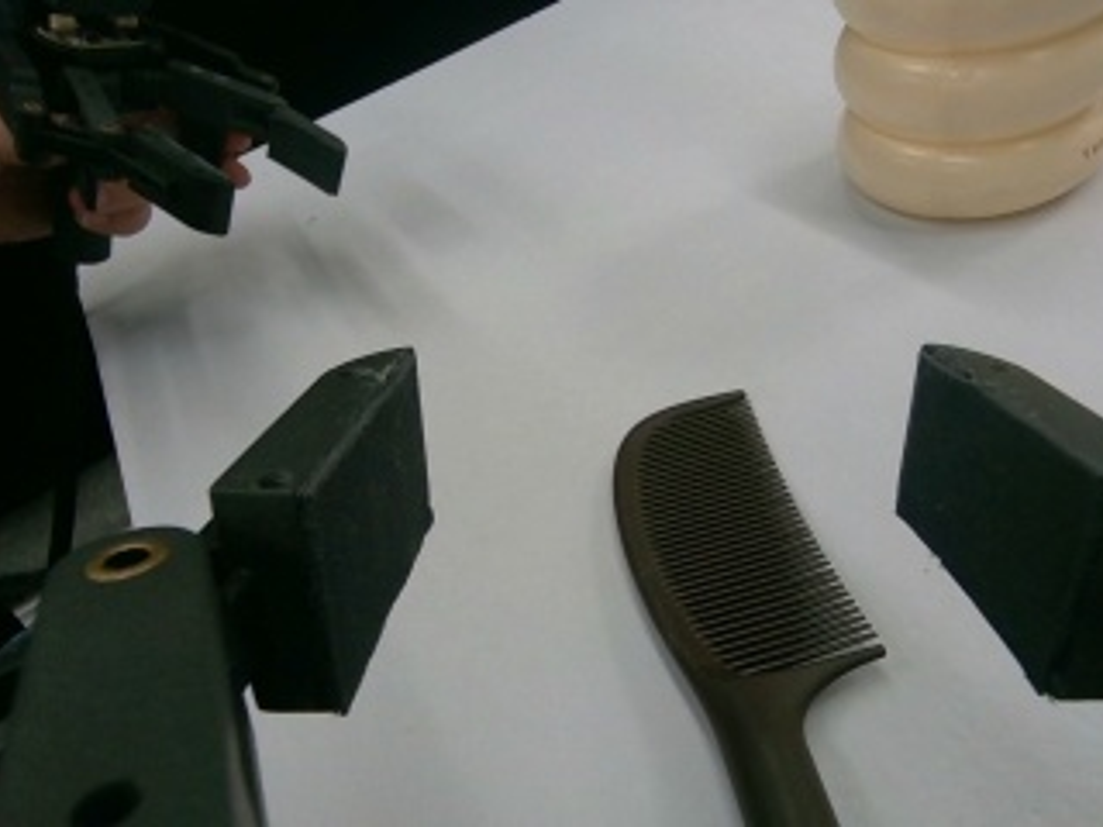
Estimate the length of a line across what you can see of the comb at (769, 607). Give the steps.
Actual size ≈ 4.9 cm
Edge pixels: (671, 654), (836, 576)
Size in the image = sqrt((836 - 671)^2 + (654 - 576)^2) = 183 px
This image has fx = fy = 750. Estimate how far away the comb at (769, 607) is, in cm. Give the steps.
Depth = focal length * actual size / size in the image = 750 * 4.9 / 183 = 20.1 cm
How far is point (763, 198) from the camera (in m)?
0.336
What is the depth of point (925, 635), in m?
0.185
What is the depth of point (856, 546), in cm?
20.6
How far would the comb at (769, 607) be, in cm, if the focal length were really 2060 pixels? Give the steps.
Depth = focal length * actual size / size in the image = 2060 * 4.9 / 183 = 55.2 cm
